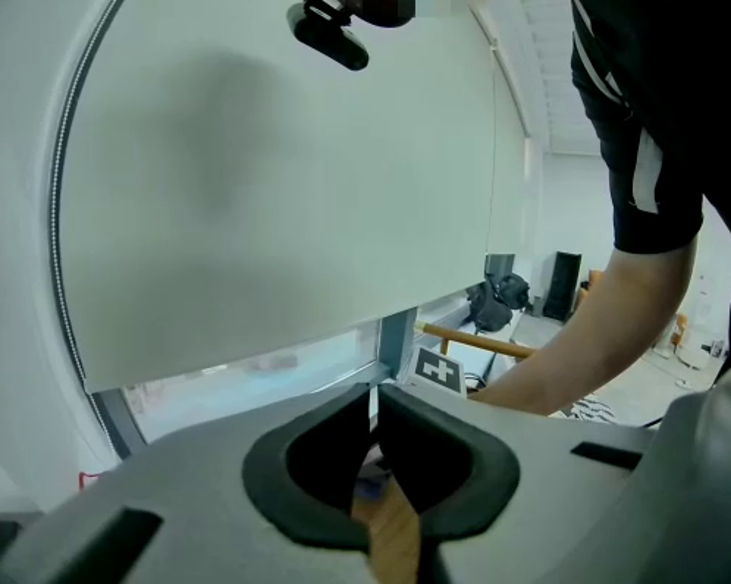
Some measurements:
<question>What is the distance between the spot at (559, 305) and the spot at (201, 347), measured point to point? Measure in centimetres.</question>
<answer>393.6</answer>
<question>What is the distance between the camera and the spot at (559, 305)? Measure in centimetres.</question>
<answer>266.2</answer>
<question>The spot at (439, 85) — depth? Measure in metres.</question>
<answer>0.607</answer>
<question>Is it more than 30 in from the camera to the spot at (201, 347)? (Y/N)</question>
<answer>N</answer>
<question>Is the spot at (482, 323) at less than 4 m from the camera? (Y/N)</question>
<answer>Y</answer>
